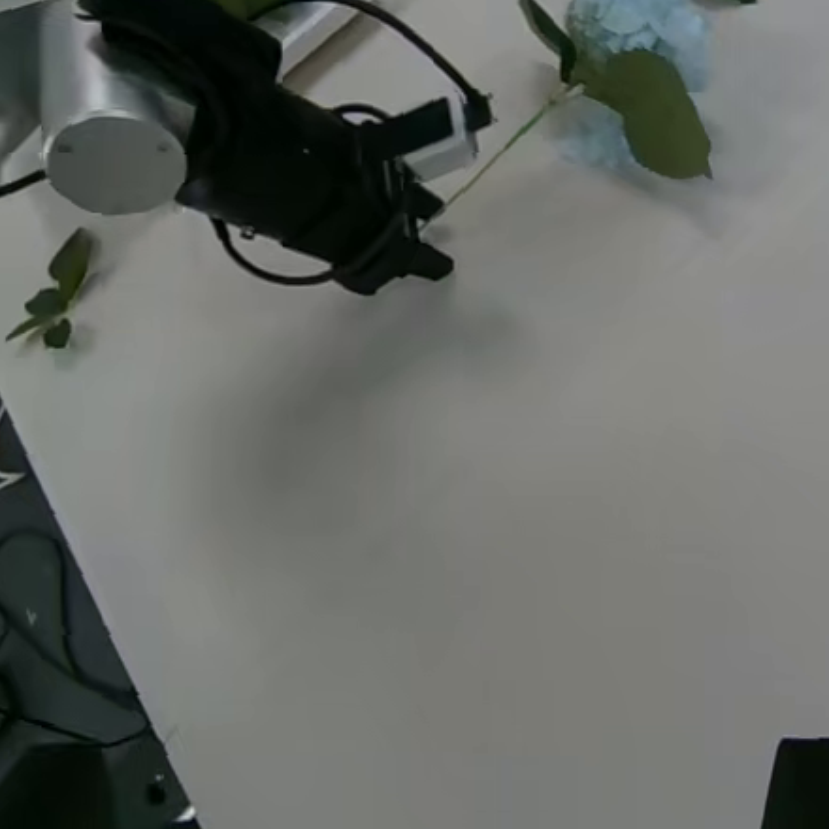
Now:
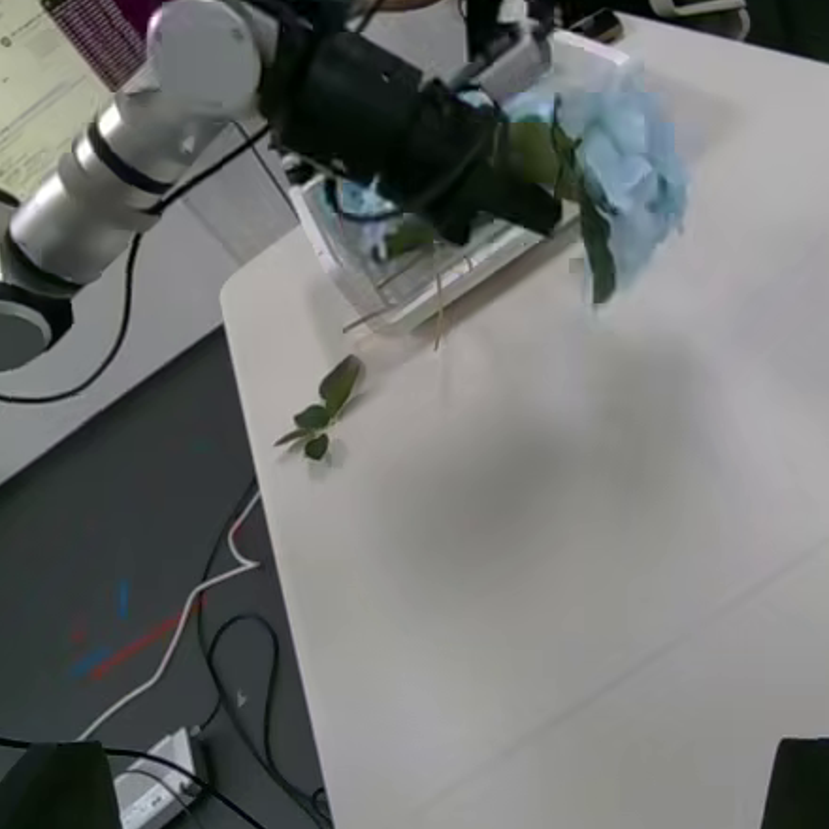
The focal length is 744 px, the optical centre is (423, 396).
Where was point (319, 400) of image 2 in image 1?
[51, 282]
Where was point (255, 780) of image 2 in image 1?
[63, 692]
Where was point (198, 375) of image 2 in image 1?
out of view
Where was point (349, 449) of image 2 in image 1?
[97, 334]
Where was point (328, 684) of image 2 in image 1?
[116, 580]
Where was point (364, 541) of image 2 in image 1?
[130, 428]
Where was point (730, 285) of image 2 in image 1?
hidden
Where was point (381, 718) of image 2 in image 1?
[179, 601]
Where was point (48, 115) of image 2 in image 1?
out of view
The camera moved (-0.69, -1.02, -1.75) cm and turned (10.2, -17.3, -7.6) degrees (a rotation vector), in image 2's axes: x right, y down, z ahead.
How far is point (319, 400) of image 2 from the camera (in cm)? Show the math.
Same point in image 1: (51, 282)
Lens distortion: small
Corrected for the turn = (51, 282) rotated by (-10.2, 17.3, 7.6) degrees = (312, 391)
Disparity in y = 391 - 400 = -9 px, too small to triangulate
Depth: about 81.6 cm
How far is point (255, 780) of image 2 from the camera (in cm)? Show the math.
Same point in image 1: (63, 692)
Lens distortion: small
Corrected for the turn = (63, 692) rotated by (-10.2, 17.3, 7.6) degrees = (251, 782)
Disparity in x = 251 - 255 = -4 px, too small to triangulate
Depth: about 142.2 cm
